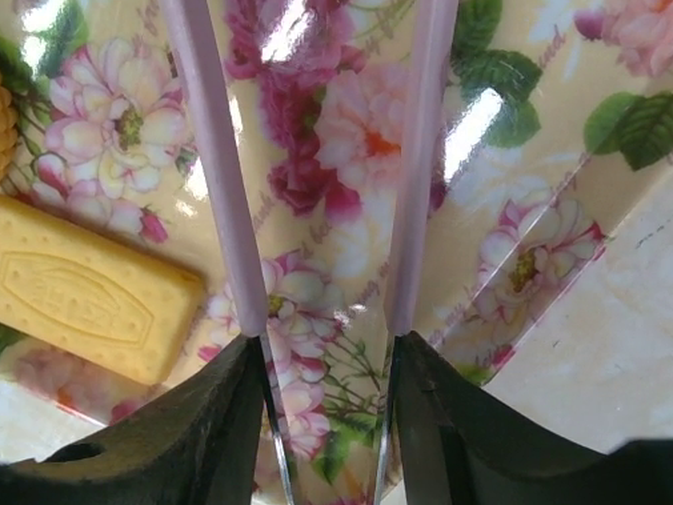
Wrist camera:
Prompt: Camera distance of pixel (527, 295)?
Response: 0.140 m.

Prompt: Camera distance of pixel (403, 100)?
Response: 0.130 m.

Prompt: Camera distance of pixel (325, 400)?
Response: 0.166 m.

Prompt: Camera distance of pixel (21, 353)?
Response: 0.156 m.

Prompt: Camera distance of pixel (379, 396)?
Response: 0.164 m.

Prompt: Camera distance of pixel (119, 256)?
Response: 0.144 m.

